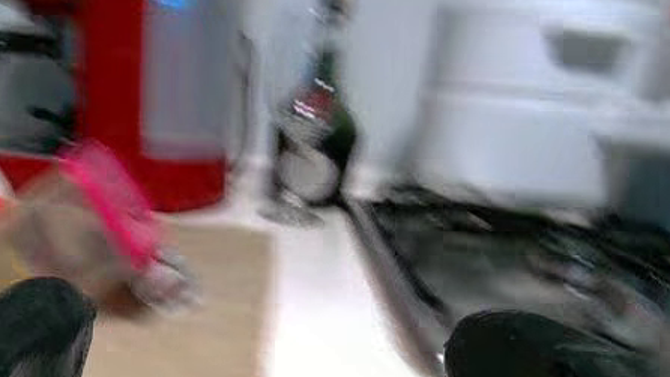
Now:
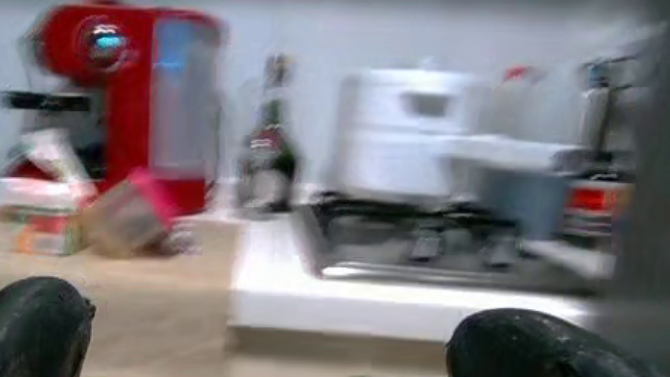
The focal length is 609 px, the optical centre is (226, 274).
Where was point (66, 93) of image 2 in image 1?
[17, 27]
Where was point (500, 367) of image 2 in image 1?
on the gripper
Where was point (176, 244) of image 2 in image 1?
[144, 294]
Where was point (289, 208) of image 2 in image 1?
[344, 204]
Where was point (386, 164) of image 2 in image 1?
[502, 147]
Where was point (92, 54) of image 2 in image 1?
out of view
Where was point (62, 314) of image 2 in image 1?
on the gripper
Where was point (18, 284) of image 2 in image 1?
on the gripper
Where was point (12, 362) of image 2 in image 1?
on the gripper
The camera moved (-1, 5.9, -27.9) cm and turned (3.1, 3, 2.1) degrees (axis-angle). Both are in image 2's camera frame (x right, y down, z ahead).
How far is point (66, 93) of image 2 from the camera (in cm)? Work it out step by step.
In image 1: (17, 27)
Lens distortion: small
Corrected for the turn = (17, 27) rotated by (-3.1, -3, -2.1) degrees = (-23, 68)
Shift in x = -23 - 66 = -89 px
Pixels from centre = -23 - 226 = -249 px
Depth = (focal length · move right - pixels from centre · move ahead) / shift = (609 · (-1) - (-249) · (-27.9)) / (-89) = (-609 - 6947.1) / (-89) = -7556.1 / (-89) = 84.9 cm
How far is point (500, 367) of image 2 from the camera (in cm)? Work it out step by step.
In image 1: it moves with the camera, so can't triangulate
Estimated depth ≈ 8.9 cm
